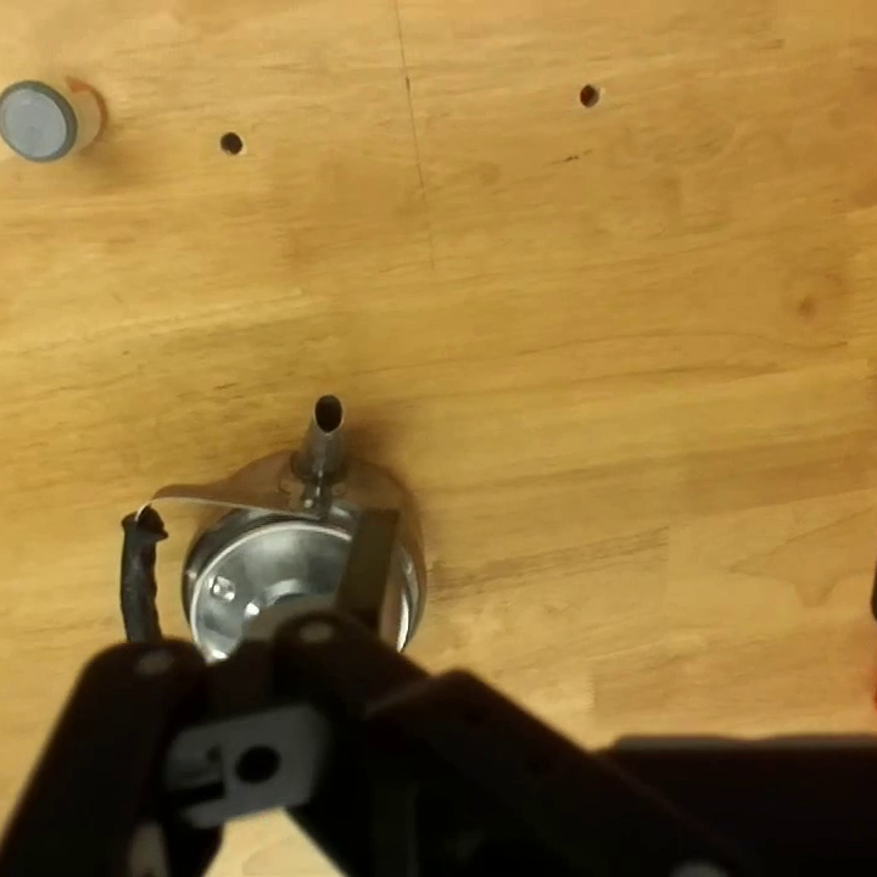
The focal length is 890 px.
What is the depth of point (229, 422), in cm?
43.6
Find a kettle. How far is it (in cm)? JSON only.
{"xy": [285, 513], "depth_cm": 37.7}
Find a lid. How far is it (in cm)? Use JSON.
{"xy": [37, 119], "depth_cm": 32.8}
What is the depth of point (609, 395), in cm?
45.0
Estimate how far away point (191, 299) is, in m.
0.412
